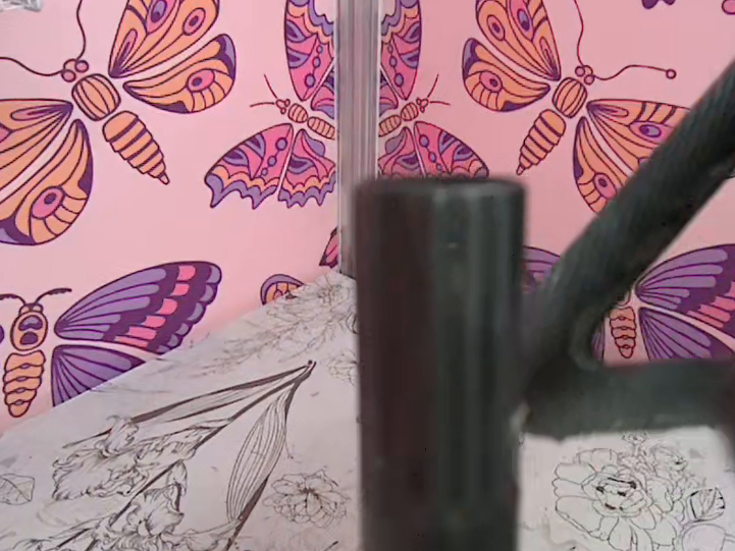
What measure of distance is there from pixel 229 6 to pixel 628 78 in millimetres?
370

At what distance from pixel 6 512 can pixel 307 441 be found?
221mm

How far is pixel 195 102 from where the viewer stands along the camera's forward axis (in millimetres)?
673

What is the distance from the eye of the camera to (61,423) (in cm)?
60.3

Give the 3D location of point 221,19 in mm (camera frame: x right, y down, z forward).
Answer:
(-130, -217, 673)

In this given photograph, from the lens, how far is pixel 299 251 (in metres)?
0.822

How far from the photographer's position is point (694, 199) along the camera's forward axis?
0.331 feet

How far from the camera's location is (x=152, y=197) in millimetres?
663

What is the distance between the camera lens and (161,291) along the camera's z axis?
69.4cm

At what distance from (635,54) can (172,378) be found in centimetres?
50.1

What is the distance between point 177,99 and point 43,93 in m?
0.119

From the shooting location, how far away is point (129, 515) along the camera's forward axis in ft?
1.665

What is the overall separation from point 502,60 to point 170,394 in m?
0.434

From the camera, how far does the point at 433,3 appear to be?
72.3 cm

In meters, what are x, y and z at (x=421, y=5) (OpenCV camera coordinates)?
(0.060, -0.258, 0.734)

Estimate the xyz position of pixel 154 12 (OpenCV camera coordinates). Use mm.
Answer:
(-175, -204, 622)

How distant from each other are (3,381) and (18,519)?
5.16 inches

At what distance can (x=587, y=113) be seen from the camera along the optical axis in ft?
2.108
